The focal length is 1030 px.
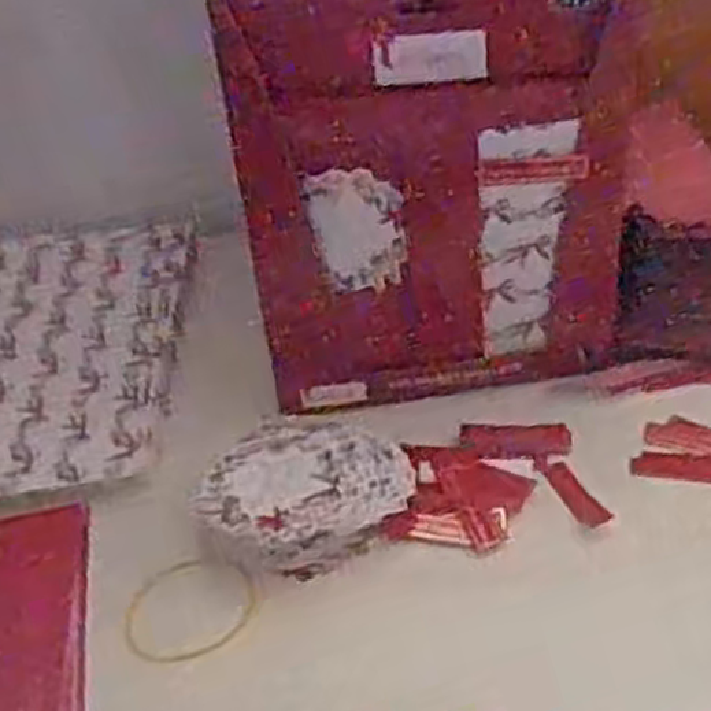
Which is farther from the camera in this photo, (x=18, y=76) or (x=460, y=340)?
(x=18, y=76)

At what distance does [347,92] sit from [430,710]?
29.4 cm

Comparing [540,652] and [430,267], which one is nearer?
[540,652]

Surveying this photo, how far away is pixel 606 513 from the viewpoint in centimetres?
51.7

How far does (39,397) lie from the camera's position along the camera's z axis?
629mm

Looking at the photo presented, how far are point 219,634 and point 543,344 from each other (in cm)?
24.5

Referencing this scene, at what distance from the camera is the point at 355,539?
20.54 inches

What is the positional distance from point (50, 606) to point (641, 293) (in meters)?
0.36

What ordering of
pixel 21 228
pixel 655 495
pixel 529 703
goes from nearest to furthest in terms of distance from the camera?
pixel 529 703 < pixel 655 495 < pixel 21 228

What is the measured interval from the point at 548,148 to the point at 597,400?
6.30 inches

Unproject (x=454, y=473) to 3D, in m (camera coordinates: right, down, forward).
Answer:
(0.055, 0.064, 0.553)

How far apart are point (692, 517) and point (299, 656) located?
8.23 inches

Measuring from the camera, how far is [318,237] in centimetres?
54.7

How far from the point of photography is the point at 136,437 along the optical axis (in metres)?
0.60

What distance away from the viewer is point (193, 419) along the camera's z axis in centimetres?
61.2

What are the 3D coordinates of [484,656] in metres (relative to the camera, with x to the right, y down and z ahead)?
(0.059, 0.136, 0.456)

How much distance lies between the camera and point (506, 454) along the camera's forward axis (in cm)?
56.4

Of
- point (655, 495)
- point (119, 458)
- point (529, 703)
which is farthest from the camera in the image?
point (119, 458)

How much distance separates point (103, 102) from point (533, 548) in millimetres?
517

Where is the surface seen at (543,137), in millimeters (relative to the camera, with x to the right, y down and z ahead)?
(99, -114, 532)

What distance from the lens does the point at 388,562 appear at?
0.51 meters

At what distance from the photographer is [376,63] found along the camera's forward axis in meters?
0.51
